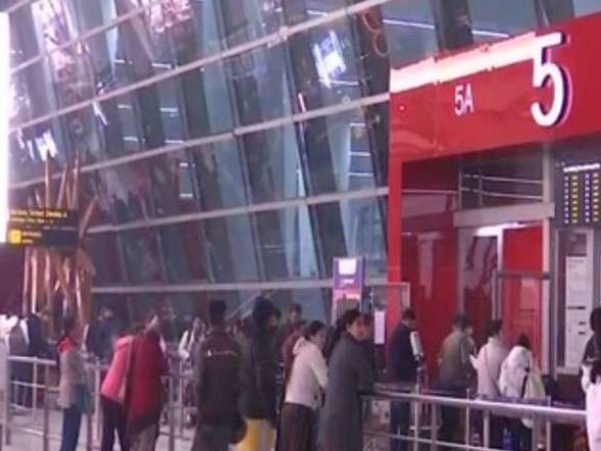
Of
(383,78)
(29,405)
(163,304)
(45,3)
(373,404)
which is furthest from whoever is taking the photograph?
(45,3)

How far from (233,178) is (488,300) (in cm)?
864

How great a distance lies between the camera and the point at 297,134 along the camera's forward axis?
21900 millimetres

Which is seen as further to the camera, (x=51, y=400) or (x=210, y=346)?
(x=51, y=400)

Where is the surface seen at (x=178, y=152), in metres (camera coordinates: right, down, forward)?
(-2.10, -1.25, 25.92)

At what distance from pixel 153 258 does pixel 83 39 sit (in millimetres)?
5366

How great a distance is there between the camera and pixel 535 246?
50.6ft

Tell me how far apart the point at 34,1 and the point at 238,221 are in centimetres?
1095

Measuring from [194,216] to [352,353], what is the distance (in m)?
15.2

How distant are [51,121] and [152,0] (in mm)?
6046

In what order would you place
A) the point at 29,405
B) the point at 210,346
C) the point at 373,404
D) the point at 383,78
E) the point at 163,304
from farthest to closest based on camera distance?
the point at 163,304
the point at 29,405
the point at 383,78
the point at 373,404
the point at 210,346

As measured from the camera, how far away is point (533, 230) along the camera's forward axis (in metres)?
15.4

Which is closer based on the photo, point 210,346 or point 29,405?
point 210,346

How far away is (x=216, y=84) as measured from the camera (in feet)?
80.7

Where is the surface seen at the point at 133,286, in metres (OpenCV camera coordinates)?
(-3.13, 1.14, 28.23)

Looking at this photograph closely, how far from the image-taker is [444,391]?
13.6 metres

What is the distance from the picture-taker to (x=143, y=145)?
89.6 ft

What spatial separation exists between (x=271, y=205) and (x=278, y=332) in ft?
29.9

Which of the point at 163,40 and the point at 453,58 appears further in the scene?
the point at 163,40

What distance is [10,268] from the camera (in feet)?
111

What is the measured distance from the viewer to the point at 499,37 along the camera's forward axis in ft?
55.5

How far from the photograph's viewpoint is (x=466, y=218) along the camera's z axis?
16.1m

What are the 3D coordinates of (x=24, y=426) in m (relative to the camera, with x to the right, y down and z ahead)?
(-3.82, 2.78, 20.95)
